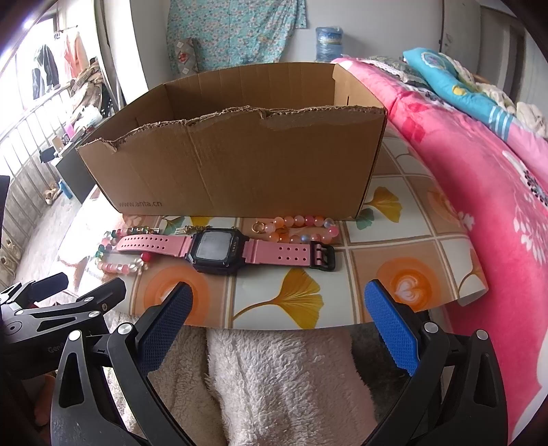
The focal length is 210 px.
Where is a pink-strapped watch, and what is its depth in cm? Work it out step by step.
Pixel: (214, 249)
Endpoints: (225, 274), (226, 228)
Apparent size = √((226 - 225)² + (274 - 228)²) = 46 px
True size ≈ 3.9 cm
Depth = focal length · true size / apparent size = 210 · 3.9 / 46 = 17.8 cm
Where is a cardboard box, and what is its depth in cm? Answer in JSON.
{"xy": [267, 140], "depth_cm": 13.3}
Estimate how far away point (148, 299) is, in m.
0.15
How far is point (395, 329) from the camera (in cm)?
7.2
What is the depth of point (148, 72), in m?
1.12
